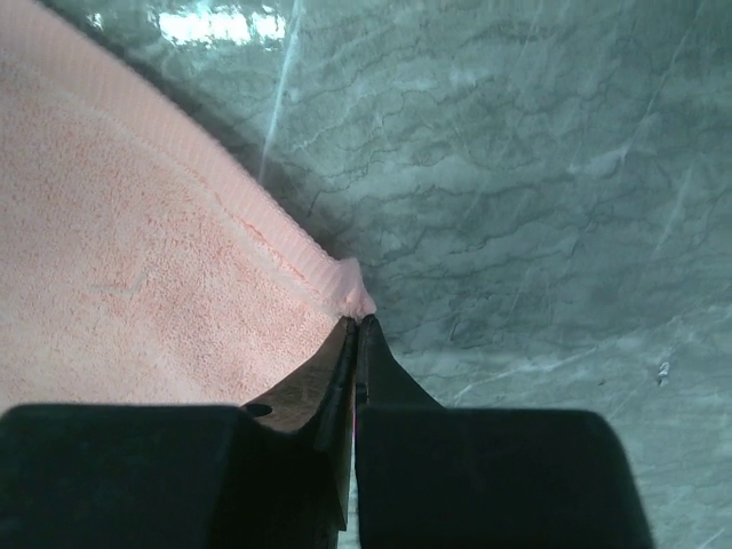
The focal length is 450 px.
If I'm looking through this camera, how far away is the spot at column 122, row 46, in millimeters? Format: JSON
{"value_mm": 120}
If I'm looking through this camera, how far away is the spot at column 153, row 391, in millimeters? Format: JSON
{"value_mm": 165}
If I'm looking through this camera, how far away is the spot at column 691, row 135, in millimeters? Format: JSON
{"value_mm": 126}
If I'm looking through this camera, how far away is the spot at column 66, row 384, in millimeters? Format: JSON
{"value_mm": 165}
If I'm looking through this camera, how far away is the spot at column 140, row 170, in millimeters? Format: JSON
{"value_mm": 130}
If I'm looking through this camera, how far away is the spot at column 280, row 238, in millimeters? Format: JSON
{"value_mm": 137}
